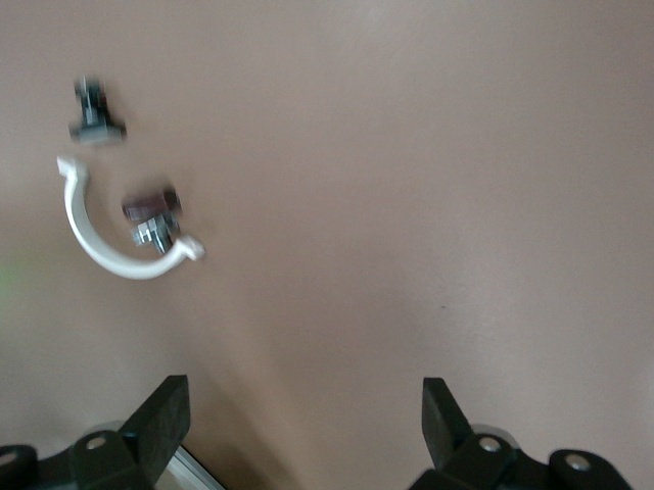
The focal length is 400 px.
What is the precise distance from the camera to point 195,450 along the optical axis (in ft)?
2.032

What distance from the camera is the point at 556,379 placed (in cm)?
49.0

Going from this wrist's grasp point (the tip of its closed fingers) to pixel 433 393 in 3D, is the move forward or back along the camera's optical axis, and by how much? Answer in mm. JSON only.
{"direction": "back", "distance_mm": 28}

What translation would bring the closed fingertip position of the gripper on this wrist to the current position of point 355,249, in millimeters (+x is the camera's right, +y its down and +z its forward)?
(40, -62, 310)

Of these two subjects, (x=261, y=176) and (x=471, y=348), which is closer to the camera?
(x=261, y=176)

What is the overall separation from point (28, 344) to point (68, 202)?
0.880 ft

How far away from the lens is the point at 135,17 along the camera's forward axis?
1.395 feet

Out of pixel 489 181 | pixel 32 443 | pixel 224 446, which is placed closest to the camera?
pixel 489 181

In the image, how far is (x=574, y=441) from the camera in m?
0.515

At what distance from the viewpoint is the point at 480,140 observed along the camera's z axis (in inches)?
16.33

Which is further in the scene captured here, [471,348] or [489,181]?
[471,348]

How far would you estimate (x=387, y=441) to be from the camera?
55.9 cm

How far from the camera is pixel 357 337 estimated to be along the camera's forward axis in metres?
0.512

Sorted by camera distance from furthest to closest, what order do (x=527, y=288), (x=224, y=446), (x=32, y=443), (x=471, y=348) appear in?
(x=32, y=443)
(x=224, y=446)
(x=471, y=348)
(x=527, y=288)

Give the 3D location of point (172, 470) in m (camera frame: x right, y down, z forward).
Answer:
(-0.242, 0.338, 0.600)

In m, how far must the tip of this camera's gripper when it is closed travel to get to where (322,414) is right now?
0.432

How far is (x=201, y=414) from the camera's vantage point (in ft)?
1.945

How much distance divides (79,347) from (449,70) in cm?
62.1

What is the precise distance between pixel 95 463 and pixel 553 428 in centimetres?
57.4

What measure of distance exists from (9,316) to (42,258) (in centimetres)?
12.5

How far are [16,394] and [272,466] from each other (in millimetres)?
430

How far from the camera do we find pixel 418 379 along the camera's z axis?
1.701 feet

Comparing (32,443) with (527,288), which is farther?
(32,443)

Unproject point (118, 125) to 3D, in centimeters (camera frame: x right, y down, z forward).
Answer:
(-24.7, -14.5, 45.8)

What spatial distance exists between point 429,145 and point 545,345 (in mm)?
281

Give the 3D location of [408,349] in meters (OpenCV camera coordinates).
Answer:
(0.100, 0.129, 0.507)

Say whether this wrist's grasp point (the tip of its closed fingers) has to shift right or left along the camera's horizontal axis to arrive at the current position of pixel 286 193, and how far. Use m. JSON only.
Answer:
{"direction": "left", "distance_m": 0.041}
